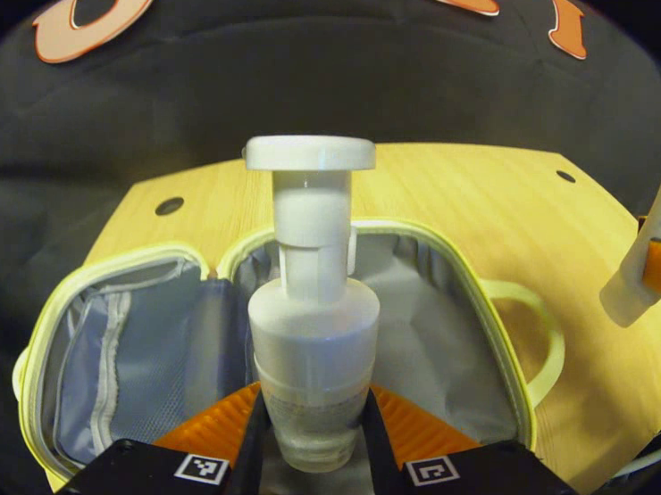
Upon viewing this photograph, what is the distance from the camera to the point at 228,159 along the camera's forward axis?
554 mm

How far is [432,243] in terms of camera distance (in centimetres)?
27.7

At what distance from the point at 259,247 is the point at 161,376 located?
0.600 feet

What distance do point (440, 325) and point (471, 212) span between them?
26.4cm

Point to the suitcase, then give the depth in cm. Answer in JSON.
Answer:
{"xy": [506, 346], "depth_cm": 18.3}

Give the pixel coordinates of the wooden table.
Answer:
(604,239)

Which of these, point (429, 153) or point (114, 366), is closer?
point (114, 366)

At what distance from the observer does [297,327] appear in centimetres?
8.5

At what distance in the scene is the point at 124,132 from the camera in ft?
1.357

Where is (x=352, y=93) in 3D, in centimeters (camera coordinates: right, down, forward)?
(4.3, -32.0, 44.9)

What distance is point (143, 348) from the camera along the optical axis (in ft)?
0.772

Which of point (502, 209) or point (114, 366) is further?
point (502, 209)

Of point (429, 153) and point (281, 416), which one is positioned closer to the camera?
point (281, 416)

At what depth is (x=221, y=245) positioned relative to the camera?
40.5 centimetres

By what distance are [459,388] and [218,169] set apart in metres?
0.612

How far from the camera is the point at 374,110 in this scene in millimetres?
484

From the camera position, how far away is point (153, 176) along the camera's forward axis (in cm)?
54.3

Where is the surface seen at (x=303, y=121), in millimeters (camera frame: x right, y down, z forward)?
(-49, -274, 497)

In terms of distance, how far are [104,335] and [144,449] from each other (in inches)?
11.34

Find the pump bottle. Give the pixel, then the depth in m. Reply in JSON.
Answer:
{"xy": [313, 337], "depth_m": 0.083}
